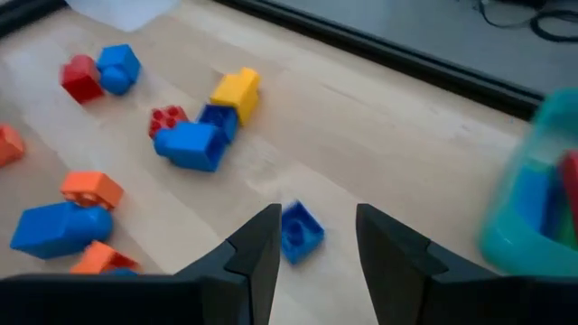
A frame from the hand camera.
To reach the tiny blue cube at pixel (301, 229), how far do I go left or right, up or down, forward or back?
Options: left 0.3cm; up 6.2cm; forward 8.4cm | left 0.3cm; down 6.2cm; forward 8.4cm
Answer: left 0.3cm; down 6.2cm; forward 8.4cm
